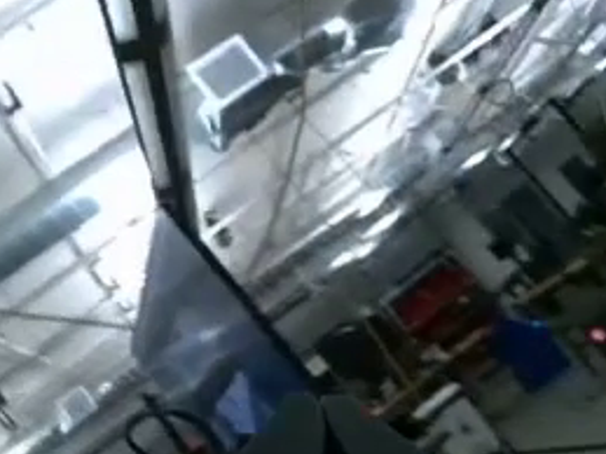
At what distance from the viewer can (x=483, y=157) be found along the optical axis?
5365mm

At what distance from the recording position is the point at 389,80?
533.2 centimetres

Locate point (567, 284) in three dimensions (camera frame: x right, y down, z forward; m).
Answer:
(1.780, 0.397, 5.260)

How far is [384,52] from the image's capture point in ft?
16.93

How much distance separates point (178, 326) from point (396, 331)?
13.018 ft

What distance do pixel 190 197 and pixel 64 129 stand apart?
0.75 m

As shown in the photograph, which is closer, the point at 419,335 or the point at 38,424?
the point at 38,424

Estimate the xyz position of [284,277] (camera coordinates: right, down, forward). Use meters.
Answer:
(-0.137, 0.352, 5.247)

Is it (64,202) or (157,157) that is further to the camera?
(64,202)

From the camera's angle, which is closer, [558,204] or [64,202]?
[64,202]

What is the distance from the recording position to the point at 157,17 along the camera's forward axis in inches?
94.34

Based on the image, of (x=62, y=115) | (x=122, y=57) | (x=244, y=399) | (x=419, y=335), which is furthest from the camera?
(x=419, y=335)

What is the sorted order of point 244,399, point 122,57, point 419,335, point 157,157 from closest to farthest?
point 244,399, point 122,57, point 157,157, point 419,335

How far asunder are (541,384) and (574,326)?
0.46 m

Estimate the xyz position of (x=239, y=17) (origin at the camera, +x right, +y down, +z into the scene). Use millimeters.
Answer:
(-354, -1135, 4255)

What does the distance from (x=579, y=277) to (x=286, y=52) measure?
8.144 feet

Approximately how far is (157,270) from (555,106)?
15.158ft

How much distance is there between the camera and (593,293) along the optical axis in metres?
5.25

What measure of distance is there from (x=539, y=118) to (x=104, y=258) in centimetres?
311.3

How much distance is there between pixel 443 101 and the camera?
5.40 meters

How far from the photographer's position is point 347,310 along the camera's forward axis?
17.288ft

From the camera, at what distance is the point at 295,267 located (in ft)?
17.29

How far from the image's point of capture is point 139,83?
268.1cm
